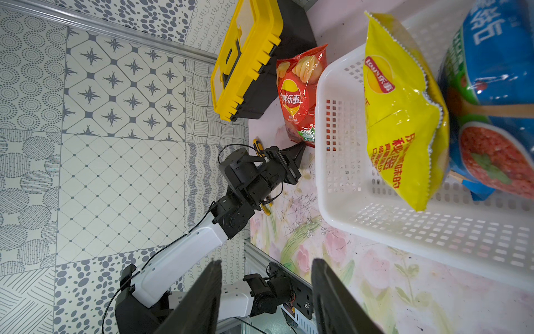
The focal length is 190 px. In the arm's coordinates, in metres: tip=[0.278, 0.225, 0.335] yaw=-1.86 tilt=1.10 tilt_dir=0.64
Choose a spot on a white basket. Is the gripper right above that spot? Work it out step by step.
White basket: pixel (473, 235)
Going straight down, the gripper lands at: (453, 218)
Error right in the image ≈ 0.023 m
Error up in the image ≈ -0.014 m
Image right, in the arm's axes = (cos(yaw), sin(yaw)) = (cos(-1.86), sin(-1.86)) = (-0.285, -0.958)
Image up, in the arm's axes = (-sin(yaw), cos(yaw)) = (0.958, -0.285)
Move = error right × image right + error up × image up = 0.023 × (-0.285, -0.958) + (-0.014) × (0.958, -0.285) = (-0.020, -0.018) m
New position = tip + move = (0.278, 0.225) + (-0.020, -0.018) = (0.258, 0.207) m
Length of the move = √((-0.020)² + (-0.018)²) = 0.027 m
Lined up (within 0.02 m)? 0.027 ≥ 0.02, so no
